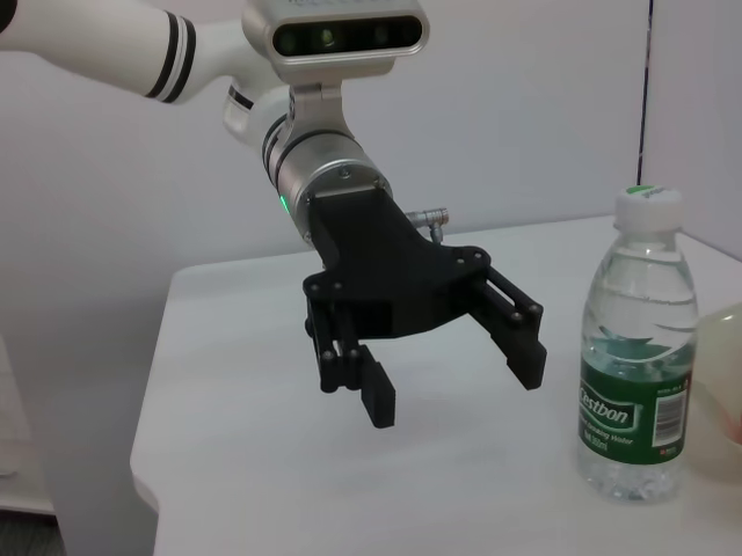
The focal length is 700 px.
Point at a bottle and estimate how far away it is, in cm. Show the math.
Pixel: (637, 360)
Edge pixels: (626, 499), (650, 186)
Apparent size = sqrt((650 - 626)^2 + (499 - 186)^2) = 314 px
True size ≈ 17.8 cm
Distance = focal length * true size / apparent size = 700 * 17.8 / 314 = 39.7 cm
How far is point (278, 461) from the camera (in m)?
0.465
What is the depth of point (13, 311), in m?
0.842
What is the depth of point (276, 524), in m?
0.409
